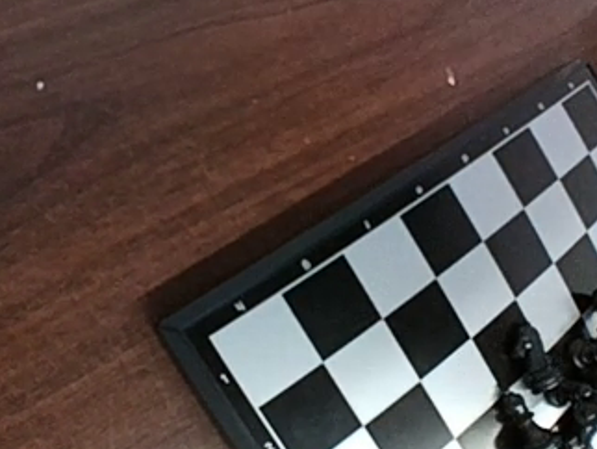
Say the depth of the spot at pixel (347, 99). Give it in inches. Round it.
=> ~11 inches
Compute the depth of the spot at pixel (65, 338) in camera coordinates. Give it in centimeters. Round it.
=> ~23 centimeters
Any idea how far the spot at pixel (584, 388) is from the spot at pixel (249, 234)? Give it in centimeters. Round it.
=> ~17 centimeters
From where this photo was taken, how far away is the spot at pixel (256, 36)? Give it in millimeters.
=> ~277 millimeters
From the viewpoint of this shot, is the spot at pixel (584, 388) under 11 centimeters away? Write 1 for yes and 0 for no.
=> 0
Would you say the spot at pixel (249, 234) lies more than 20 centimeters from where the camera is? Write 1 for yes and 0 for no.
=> 1
